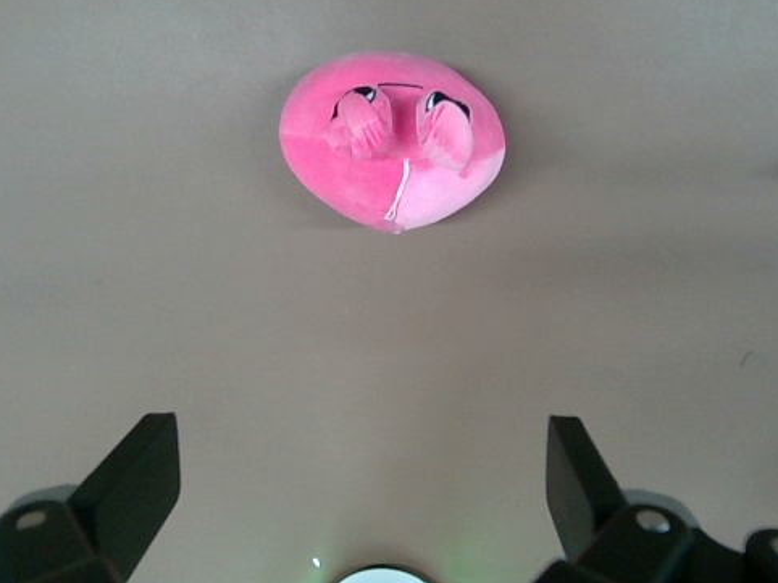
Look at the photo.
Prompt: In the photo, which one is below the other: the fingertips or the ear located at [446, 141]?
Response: The fingertips appear below the ear located at [446, 141] in the photo.

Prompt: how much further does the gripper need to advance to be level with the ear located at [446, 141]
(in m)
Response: Close to 0.278 m.

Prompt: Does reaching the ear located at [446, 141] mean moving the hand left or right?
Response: Should be right.

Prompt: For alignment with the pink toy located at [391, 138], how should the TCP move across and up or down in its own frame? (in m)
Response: Move 0.002 m to the right and 0.093 m up.

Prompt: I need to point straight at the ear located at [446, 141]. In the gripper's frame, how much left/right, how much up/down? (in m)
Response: The sideways and vertical offset from the gripper's axis to the ear located at [446, 141] is 0.040 m to the right and 0.090 m up.

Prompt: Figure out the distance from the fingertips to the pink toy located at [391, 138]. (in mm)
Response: 313 mm away.

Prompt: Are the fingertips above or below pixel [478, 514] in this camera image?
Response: In the camera image, the fingertips are above pixel [478, 514].

